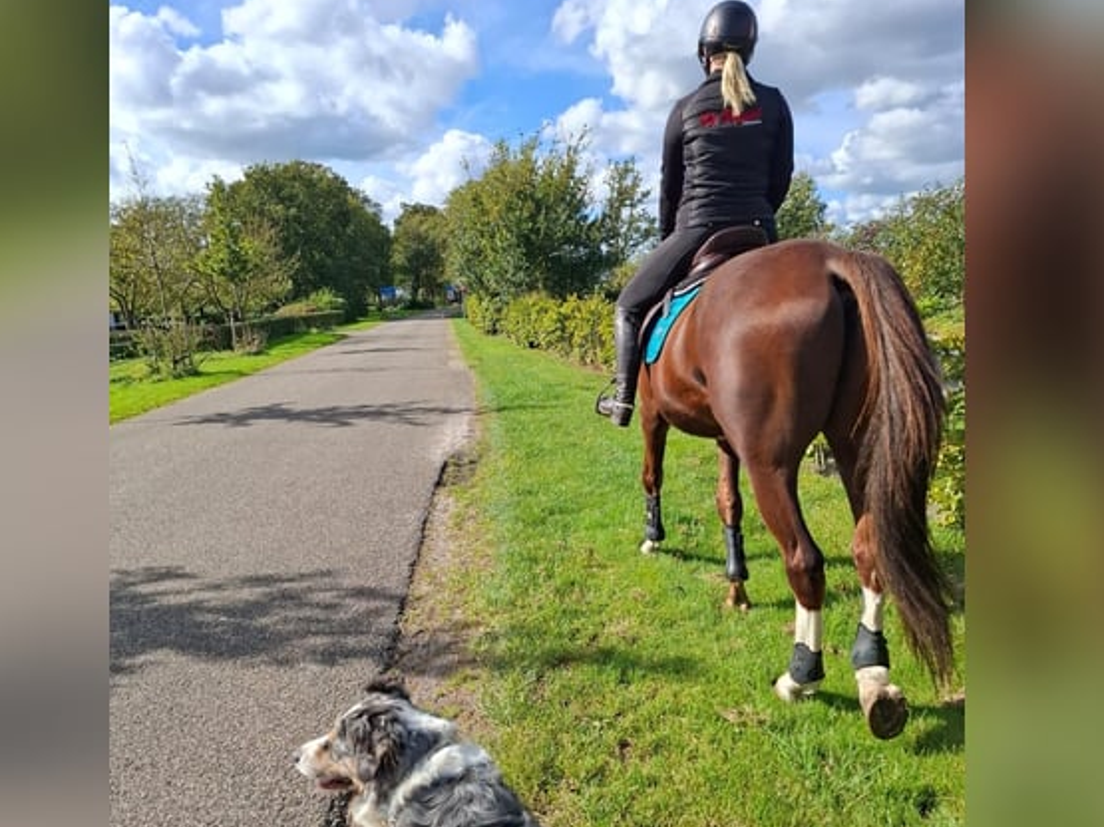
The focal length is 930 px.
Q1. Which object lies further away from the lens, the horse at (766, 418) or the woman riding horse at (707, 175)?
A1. the woman riding horse

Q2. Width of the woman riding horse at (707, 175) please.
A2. about 0.42 m

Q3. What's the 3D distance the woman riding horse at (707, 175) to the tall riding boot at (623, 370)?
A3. about 0.87 m

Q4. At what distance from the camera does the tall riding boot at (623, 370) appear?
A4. about 3.81 m

